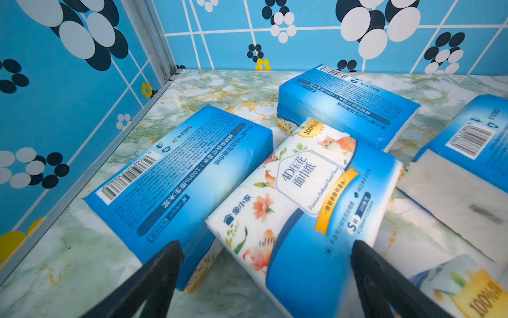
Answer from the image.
Q: Getting the pale blue pack at [157, 199] to the floral pack at [309, 203] means moving it which way on screen, right or left?
A. right
B. left
A: A
Q: would the gripper's fingertips end up short of the floral pack at [309, 203] after going 1 centimetre forward?
A. Yes
B. No
A: A
